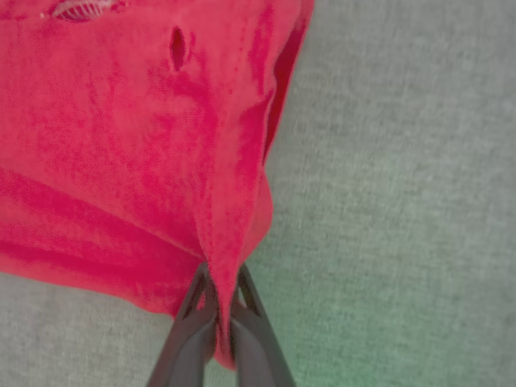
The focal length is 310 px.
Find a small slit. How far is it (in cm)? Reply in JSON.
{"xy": [176, 49], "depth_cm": 9.0}
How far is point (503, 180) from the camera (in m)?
0.092
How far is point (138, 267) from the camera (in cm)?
10.2
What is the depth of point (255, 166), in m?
0.088
